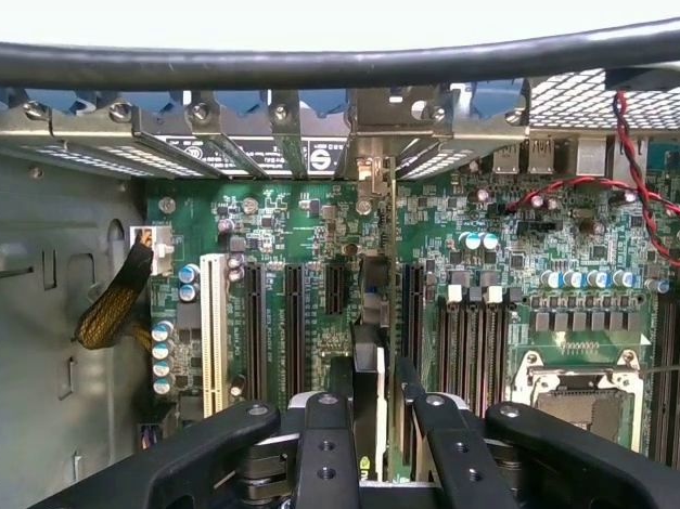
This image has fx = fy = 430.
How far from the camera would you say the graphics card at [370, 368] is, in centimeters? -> 13.8 centimetres.
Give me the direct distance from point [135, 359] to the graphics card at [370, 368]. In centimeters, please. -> 13.9 centimetres.
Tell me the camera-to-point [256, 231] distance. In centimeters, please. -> 22.0 centimetres.
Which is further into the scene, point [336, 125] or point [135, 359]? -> Point [135, 359].
